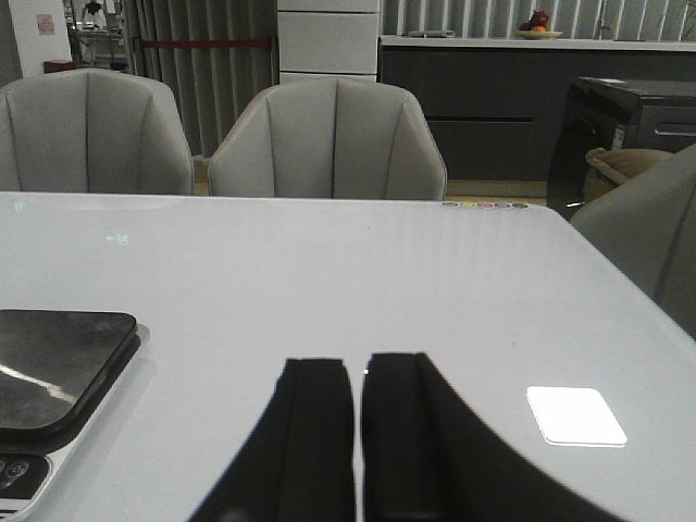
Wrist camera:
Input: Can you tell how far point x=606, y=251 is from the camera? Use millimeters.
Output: approx. 764 millimeters
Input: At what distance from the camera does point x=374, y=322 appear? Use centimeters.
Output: approx. 52.5 centimeters
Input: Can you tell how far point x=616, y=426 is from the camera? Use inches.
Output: approx. 15.5 inches
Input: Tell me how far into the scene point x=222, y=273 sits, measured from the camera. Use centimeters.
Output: approx. 61.9 centimeters
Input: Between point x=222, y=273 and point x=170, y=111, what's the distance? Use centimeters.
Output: approx. 63.0 centimeters
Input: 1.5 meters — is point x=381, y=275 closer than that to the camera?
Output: yes
